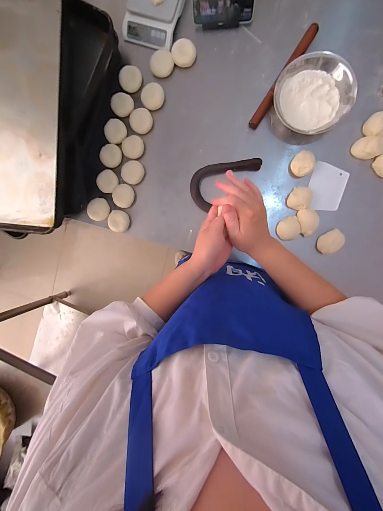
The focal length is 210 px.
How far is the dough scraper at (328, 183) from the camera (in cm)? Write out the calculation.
Edges: (333, 165), (316, 210)
Physical size: about 13.4 cm
Size in pixels = sqrt((333 - 316)^2 + (210 - 165)^2) = 48 px
Depth = focal length * physical size / size in pixels = 210 * 13.4 / 48 = 58.6 cm
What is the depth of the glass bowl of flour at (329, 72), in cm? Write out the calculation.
Edges: (273, 93), (357, 93)
Physical size: about 21.4 cm
Size in pixels = 357 - 273 = 84 px
Depth = focal length * physical size / size in pixels = 210 * 21.4 / 84 = 53.5 cm
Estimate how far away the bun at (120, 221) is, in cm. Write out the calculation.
Edges: (107, 221), (130, 221)
Physical size: about 7.2 cm
Size in pixels = 130 - 107 = 23 px
Depth = focal length * physical size / size in pixels = 210 * 7.2 / 23 = 65.7 cm
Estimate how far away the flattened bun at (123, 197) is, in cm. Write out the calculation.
Edges: (123, 183), (123, 208)
Physical size: about 7.7 cm
Size in pixels = 208 - 183 = 25 px
Depth = focal length * physical size / size in pixels = 210 * 7.7 / 25 = 64.7 cm
